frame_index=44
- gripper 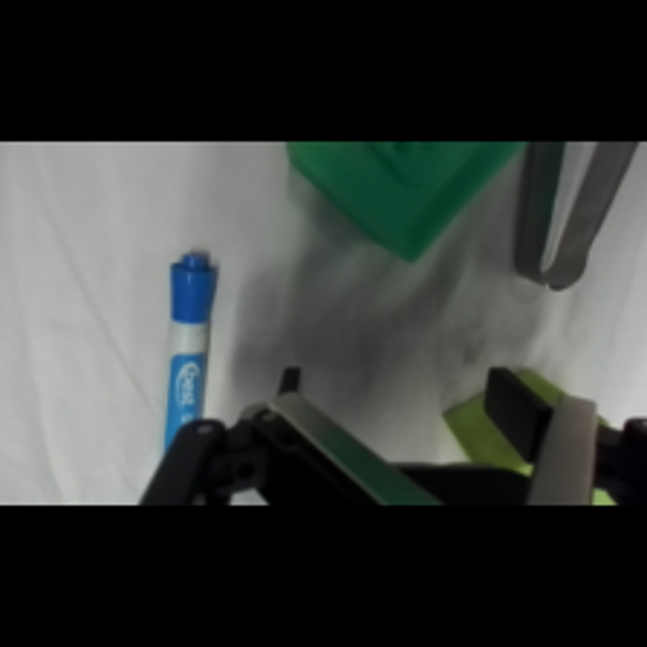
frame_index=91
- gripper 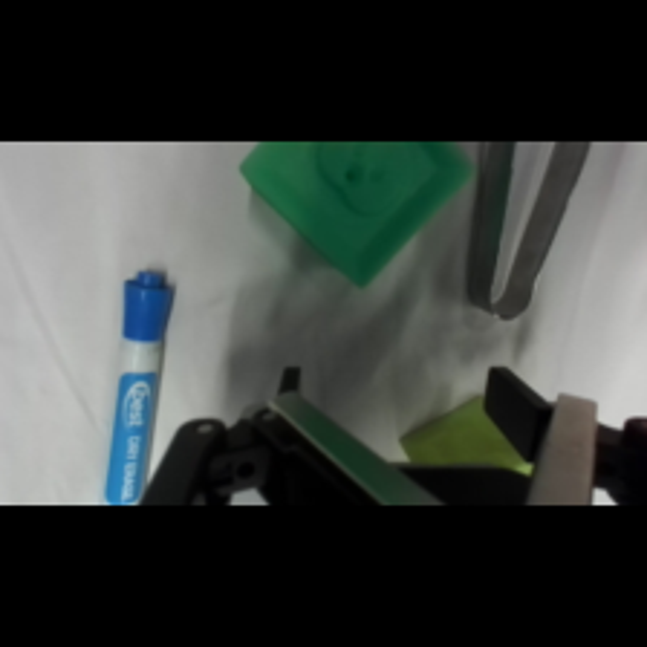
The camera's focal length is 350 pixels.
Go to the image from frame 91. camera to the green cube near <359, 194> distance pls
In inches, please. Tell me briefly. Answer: 4.7 inches from the camera.
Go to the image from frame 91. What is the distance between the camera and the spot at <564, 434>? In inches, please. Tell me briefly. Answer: It's about 3.6 inches away.
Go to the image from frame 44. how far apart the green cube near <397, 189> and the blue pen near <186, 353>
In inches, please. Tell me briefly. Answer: They're about 4.5 inches apart.
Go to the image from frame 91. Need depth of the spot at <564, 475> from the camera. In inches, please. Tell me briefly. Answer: 3.0 inches or so.
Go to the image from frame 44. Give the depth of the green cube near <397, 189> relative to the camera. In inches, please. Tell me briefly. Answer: Around 4.6 inches.
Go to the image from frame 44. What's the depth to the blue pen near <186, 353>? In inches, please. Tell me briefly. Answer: Roughly 6.3 inches from the viewpoint.
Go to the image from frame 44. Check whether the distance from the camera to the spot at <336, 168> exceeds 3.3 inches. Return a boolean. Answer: True
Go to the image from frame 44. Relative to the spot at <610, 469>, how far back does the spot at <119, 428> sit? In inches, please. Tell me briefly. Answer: Depth difference is 3.3 inches.
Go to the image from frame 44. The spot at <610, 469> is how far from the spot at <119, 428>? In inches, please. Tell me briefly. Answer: Somewhere around 8.3 inches.
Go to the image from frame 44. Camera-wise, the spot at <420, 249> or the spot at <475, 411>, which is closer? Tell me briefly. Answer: the spot at <420, 249>
